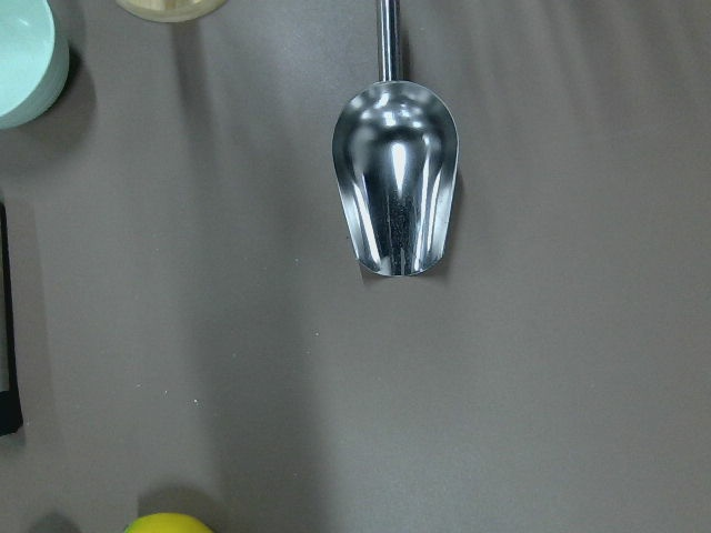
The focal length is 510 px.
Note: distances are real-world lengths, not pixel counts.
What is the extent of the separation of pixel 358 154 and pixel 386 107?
41 millimetres

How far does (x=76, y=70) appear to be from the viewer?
1.515ft

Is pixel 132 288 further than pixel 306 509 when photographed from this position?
Yes

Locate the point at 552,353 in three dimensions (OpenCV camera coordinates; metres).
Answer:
(0.154, 0.070, 0.404)

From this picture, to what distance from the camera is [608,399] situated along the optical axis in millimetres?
397

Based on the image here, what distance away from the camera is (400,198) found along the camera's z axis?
39.7 cm

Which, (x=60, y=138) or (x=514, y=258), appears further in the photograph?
(x=60, y=138)

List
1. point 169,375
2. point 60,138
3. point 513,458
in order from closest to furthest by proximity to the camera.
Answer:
point 513,458
point 169,375
point 60,138

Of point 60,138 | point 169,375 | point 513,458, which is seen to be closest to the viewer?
point 513,458

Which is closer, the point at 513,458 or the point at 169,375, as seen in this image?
the point at 513,458

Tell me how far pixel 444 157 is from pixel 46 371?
0.376 meters

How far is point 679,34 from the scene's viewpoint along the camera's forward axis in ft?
1.376

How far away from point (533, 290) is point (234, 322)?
0.802 feet

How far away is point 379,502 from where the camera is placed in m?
0.403

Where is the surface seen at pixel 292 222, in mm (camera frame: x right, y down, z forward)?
(-54, -35, 431)

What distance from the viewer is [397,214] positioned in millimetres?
398

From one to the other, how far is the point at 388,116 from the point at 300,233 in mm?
119

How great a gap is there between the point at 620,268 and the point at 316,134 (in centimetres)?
27.0

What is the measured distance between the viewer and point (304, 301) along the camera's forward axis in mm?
424

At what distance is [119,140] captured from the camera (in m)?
0.451

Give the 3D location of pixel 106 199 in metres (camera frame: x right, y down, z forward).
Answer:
(-0.218, -0.057, 0.447)

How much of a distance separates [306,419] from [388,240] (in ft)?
0.520

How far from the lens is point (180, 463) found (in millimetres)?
419
